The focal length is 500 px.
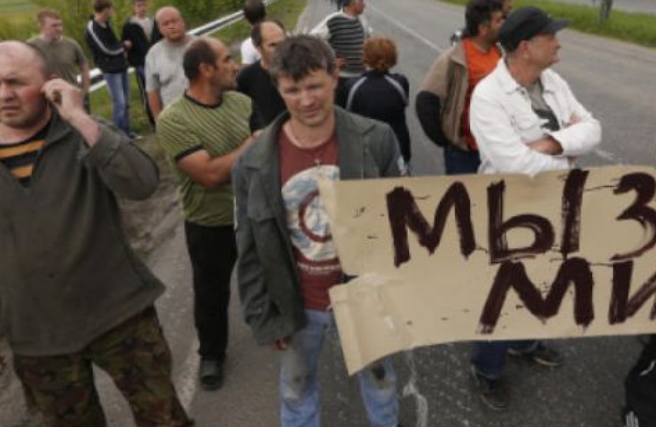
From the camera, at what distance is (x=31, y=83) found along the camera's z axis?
2.01 m

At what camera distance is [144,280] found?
239 cm

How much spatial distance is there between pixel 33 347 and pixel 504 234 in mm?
2000

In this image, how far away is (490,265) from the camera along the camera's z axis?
2.05 meters

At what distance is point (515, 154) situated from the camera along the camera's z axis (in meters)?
2.12

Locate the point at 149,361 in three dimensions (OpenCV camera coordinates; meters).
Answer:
(-0.83, 0.69, 2.48)

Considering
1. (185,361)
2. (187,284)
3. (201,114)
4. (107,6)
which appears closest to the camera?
(201,114)

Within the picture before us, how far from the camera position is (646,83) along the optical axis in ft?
30.4

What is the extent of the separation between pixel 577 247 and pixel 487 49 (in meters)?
2.26

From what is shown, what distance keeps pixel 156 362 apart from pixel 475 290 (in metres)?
1.54

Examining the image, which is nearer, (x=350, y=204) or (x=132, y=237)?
(x=350, y=204)

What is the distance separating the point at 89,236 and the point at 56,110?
52 cm

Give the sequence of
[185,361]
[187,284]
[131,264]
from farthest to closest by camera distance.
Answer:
[187,284]
[185,361]
[131,264]

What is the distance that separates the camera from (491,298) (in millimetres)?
2103

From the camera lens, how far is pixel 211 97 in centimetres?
289

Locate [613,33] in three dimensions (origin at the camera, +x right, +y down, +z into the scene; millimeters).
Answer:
(9078, -5710, 14914)

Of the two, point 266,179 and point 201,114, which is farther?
point 201,114

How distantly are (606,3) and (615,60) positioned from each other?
6244 mm

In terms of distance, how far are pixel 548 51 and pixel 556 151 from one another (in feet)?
1.50

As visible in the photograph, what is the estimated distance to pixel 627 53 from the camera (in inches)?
487

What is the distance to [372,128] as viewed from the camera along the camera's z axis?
215cm

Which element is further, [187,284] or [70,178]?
[187,284]

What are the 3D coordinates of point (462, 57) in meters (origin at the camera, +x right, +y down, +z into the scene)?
(1.00, -1.15, 3.59)
